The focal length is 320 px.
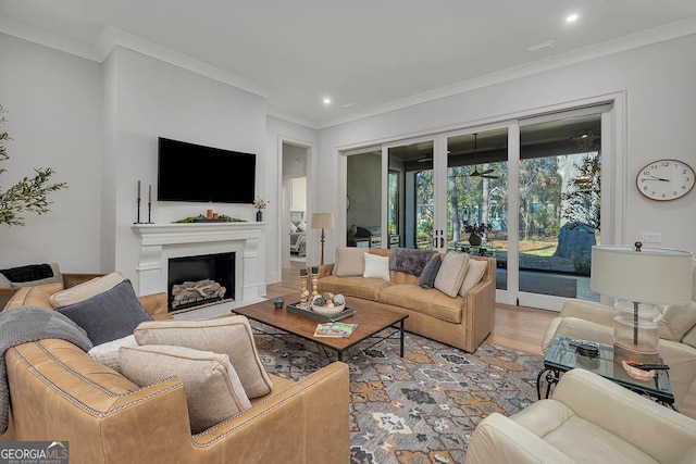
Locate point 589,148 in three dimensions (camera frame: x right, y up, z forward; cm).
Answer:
(297, 103, 392)

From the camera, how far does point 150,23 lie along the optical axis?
3.23 metres

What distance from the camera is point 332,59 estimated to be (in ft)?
12.9

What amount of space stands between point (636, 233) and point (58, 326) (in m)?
4.76

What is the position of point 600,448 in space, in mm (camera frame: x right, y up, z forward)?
(905, -775, 1145)

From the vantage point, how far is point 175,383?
81cm

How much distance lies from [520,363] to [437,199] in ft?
9.14

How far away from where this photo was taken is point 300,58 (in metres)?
3.92

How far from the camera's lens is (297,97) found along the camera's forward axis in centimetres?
512

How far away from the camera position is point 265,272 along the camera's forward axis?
5508 mm

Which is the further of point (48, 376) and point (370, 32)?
point (370, 32)

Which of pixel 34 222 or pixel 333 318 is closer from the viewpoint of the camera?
pixel 333 318

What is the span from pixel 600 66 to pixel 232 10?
13.1 feet

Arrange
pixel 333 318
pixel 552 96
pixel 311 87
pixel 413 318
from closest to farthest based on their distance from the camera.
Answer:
1. pixel 333 318
2. pixel 413 318
3. pixel 552 96
4. pixel 311 87

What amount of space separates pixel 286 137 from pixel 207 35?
2.55 meters

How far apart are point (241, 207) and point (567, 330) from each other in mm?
4061

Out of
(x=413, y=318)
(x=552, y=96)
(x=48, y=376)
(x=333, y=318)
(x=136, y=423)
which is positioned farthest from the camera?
(x=552, y=96)

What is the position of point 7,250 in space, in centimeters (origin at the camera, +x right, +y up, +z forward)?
(-346, -19, 324)

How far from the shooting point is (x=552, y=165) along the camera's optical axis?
418cm

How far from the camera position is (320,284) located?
4.08 meters

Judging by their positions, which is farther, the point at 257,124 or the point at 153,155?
the point at 257,124

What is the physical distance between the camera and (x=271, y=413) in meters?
1.04

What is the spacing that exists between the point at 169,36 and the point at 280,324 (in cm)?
330
